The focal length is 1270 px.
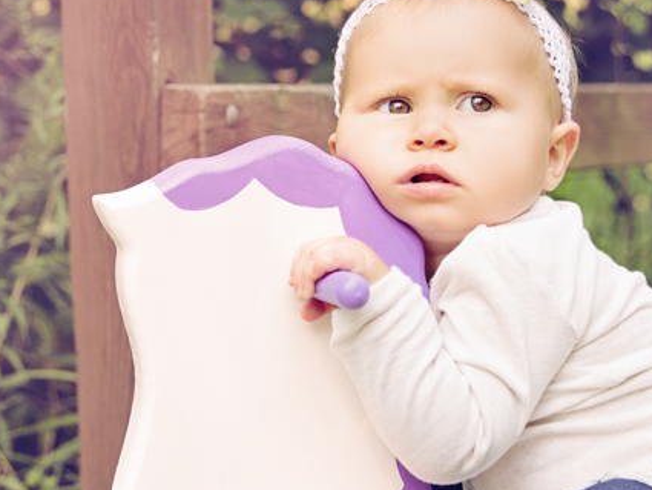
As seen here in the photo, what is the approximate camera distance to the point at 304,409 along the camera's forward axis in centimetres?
105

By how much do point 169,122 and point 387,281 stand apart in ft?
1.69

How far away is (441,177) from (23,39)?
4.18 ft

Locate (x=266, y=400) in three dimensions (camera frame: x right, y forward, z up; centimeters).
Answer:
(-5, 104, -13)

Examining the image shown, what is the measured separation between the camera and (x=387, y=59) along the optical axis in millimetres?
1128

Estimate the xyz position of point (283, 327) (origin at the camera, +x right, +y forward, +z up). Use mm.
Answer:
(-36, 1046, -68)

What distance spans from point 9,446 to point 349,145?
1130 mm

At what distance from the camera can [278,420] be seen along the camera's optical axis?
3.43 feet

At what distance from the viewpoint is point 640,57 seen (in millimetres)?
3514

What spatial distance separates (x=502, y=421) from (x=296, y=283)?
0.20m

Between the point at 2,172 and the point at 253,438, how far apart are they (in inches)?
46.1

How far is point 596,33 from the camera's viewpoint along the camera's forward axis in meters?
2.84

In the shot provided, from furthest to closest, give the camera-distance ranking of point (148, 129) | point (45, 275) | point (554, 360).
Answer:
point (45, 275) → point (148, 129) → point (554, 360)

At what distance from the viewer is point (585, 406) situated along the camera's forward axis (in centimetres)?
115

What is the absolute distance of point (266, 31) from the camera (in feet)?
7.76

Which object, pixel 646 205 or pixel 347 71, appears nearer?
pixel 347 71

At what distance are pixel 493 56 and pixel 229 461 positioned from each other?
1.37 ft

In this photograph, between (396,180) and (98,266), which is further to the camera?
(98,266)

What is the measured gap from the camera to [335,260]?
1012mm

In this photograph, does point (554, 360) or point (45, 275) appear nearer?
point (554, 360)

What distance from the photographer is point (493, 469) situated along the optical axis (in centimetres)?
118

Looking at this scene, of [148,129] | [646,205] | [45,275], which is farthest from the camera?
[646,205]

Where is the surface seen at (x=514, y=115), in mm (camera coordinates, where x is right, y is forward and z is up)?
(165, 1130, 114)
